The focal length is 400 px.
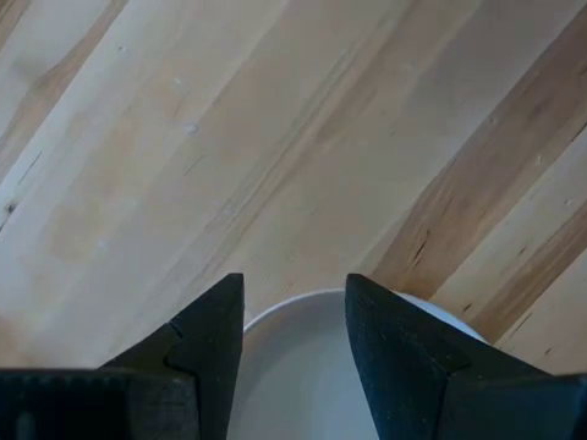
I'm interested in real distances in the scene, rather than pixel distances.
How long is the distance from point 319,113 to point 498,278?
0.469ft

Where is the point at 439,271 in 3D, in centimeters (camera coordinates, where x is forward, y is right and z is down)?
(24.0, 8.6, 3.1)

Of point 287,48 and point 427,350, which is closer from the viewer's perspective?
point 427,350

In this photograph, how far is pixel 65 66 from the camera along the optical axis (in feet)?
0.839

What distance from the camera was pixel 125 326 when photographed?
0.843 ft

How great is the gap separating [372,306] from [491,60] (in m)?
0.208

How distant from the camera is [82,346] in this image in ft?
0.852

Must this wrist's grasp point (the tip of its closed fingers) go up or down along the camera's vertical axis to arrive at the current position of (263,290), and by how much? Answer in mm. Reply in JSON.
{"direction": "down", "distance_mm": 24}

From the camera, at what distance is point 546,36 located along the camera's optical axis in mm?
233

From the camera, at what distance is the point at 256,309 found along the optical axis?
0.250m

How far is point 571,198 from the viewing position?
234mm

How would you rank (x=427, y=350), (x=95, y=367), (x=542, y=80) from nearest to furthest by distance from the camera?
(x=427, y=350), (x=542, y=80), (x=95, y=367)

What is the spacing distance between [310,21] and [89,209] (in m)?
0.187

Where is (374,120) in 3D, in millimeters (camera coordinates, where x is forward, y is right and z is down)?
(241, 48, -60)

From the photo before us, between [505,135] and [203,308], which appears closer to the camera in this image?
[203,308]

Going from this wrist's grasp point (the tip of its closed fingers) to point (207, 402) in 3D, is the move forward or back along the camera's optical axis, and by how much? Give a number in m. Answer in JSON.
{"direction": "back", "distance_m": 0.048}

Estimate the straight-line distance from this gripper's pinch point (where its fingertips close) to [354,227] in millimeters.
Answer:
139

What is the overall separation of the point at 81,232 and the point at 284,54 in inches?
7.00

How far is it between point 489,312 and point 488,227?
49 millimetres

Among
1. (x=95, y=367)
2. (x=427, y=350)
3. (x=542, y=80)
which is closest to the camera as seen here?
(x=427, y=350)

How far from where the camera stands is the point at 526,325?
0.237 meters

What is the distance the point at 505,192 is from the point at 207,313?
8.43 inches

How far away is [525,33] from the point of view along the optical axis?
234 millimetres

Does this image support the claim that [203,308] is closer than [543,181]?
Yes

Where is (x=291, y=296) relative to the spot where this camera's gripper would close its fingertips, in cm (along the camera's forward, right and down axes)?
(13.8, -0.3, 2.8)

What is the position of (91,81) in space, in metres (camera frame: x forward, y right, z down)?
(0.254, -0.136, -0.093)

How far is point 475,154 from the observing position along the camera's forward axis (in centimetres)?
23.7
